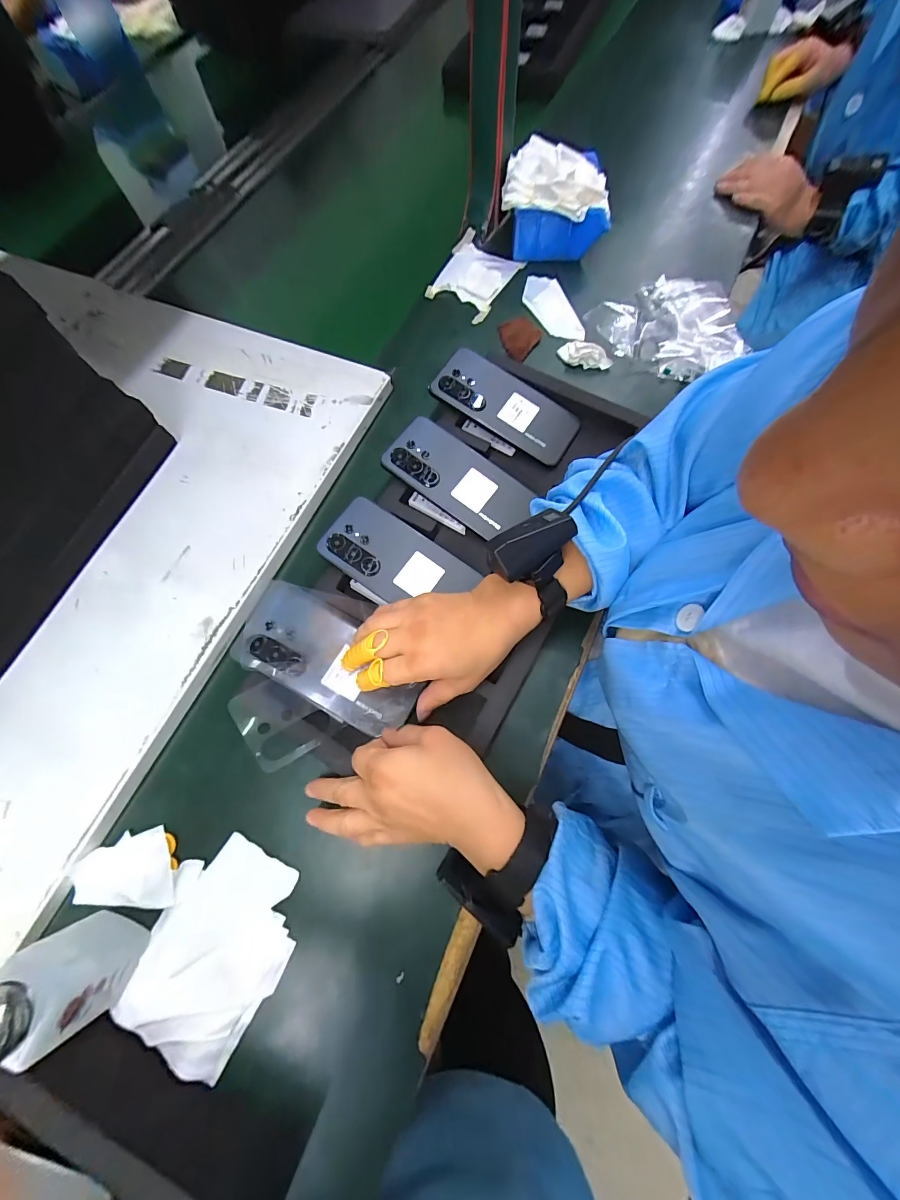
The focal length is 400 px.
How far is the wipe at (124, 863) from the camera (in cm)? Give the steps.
Edge pixels: (74, 868), (177, 868)
Actual span across the view ≈ 8.8 cm
Apparent span = 177 − 74 = 103 px
Depth = focal length × actual span / apparent span = 400 × 8.8 / 103 = 34.2 cm
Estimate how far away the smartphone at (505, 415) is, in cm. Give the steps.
Edge pixels: (444, 365), (569, 445)
Actual span across the view ≈ 17.2 cm
Apparent span = √((569 − 444)² + (445 − 365)²) = 148 px
Depth = focal length × actual span / apparent span = 400 × 17.2 / 148 = 46.5 cm
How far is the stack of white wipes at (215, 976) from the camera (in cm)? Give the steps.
Edge pixels: (279, 860), (173, 1075)
Actual span across the view ≈ 19.6 cm
Apparent span = √((279 − 173)² + (1075 − 860)²) = 240 px
Depth = focal length × actual span / apparent span = 400 × 19.6 / 240 = 32.7 cm
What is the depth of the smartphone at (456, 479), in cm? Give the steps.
Edge pixels: (398, 436), (517, 523)
Actual span across the view ≈ 15.8 cm
Apparent span = √((517 − 398)² + (523 − 436)²) = 147 px
Depth = focal length × actual span / apparent span = 400 × 15.8 / 147 = 43.0 cm
